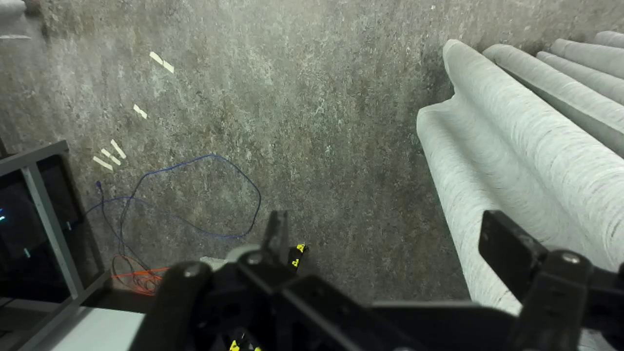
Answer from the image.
(1) For the spot at (97, 298) and the spot at (404, 331), whose distance to the camera is larger?
Solution: The spot at (97, 298)
(2) Does the spot at (296, 96) sit beyond the 3 ft mark from the camera? (Y/N)
Solution: Y
(3) Is the spot at (154, 136) less than 9 ft from the camera? (Y/N)
Solution: Y
(4) What depth would a depth sensor at the camera report for the spot at (489, 35)? Round it.
Solution: 4 ft
(5) How far is the spot at (93, 206) from me, looking through this camera? Round it.
Solution: 6 ft
